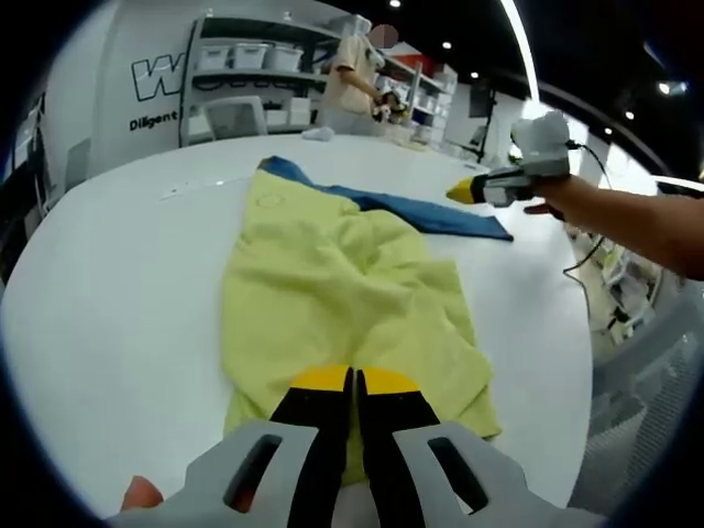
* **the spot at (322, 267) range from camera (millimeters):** 157
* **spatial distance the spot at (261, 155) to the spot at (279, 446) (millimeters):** 622
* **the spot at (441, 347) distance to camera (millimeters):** 133
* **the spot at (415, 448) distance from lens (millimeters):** 51
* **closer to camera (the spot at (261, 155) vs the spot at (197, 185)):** spot at (197, 185)
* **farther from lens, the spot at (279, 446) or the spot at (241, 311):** spot at (241, 311)
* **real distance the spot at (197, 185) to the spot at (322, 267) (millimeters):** 329
